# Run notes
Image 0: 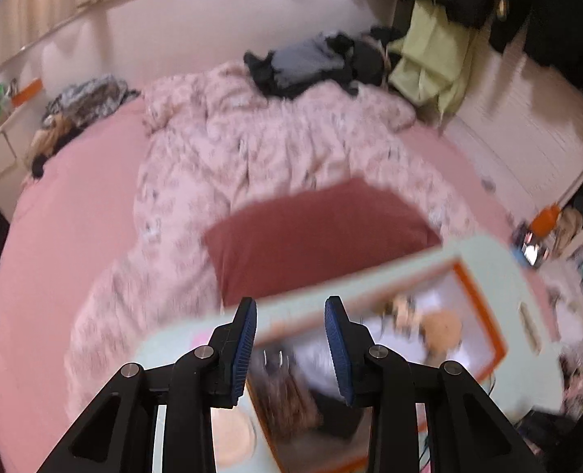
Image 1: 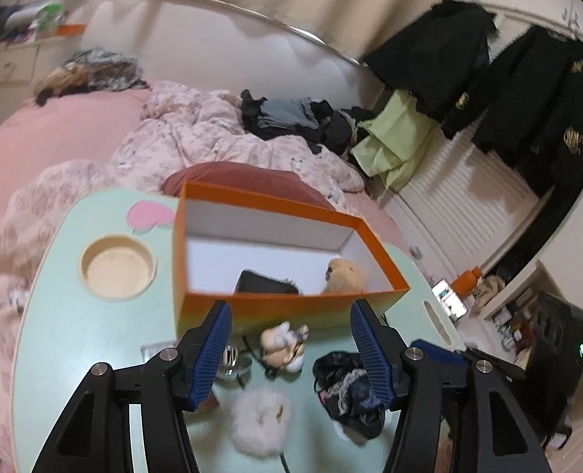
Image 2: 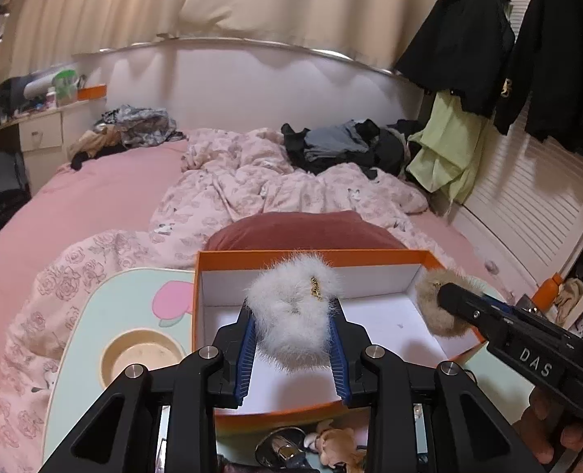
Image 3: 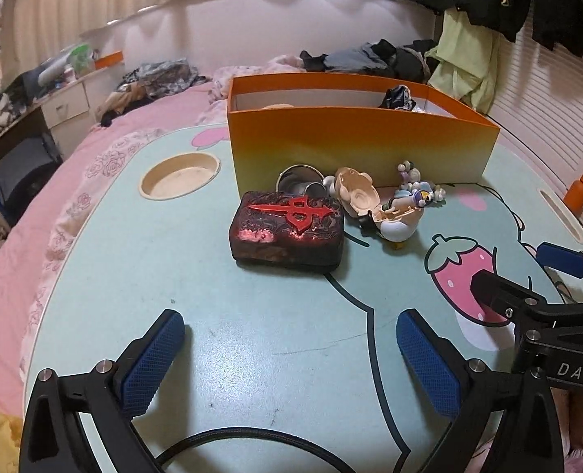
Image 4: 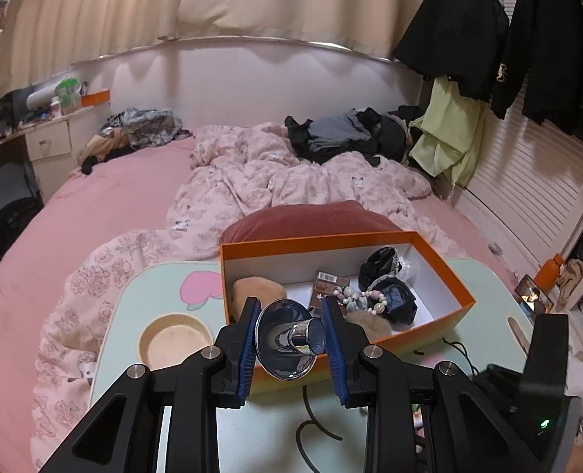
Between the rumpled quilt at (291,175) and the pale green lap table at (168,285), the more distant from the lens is the rumpled quilt.
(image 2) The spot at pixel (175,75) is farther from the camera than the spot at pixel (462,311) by 0.885 metres.
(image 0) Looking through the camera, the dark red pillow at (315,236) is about 0.294 metres away.
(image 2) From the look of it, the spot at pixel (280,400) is 0.158 metres from the camera.
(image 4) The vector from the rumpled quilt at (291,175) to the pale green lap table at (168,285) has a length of 0.472 metres.
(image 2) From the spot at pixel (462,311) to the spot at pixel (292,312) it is 0.113 metres.
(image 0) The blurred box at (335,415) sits 0.177 metres from the camera.
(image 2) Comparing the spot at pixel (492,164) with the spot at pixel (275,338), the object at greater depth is the spot at pixel (492,164).
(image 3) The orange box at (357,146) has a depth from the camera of 0.157 metres.
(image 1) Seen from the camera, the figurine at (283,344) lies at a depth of 0.177 metres.
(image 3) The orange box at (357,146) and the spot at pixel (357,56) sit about 1.136 metres from each other.
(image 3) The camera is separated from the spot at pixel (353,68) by 0.895 metres.
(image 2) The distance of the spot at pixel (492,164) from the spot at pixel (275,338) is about 1.126 metres.
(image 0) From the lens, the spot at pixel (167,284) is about 0.328 metres away.
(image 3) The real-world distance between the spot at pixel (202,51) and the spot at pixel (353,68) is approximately 0.822 metres.
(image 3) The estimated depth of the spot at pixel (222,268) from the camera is 0.137 metres.
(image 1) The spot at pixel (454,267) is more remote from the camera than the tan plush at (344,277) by 0.564 metres.
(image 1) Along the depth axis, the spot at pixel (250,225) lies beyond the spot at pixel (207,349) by 0.202 metres.
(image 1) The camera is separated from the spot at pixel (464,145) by 0.839 metres.
